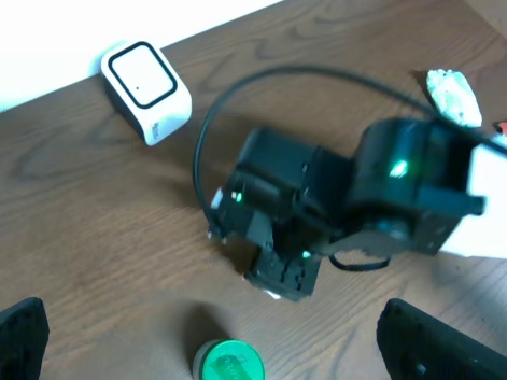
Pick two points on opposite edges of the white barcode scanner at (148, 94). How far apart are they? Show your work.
Physical size ≈ 13.8 cm
Edges: (116, 48), (174, 131)
Size in the image = sqrt((174 - 116)^2 + (131 - 48)^2) = 101 px
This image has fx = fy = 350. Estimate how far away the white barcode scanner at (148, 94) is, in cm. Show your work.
Depth = focal length * physical size / size in the image = 350 * 13.8 / 101 = 47.8 cm
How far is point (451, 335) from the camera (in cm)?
7.1
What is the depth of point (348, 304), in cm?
48.8
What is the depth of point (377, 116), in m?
0.625
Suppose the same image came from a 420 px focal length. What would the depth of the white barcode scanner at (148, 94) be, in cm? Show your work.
Depth = focal length * physical size / size in the image = 420 * 13.8 / 101 = 57.4 cm
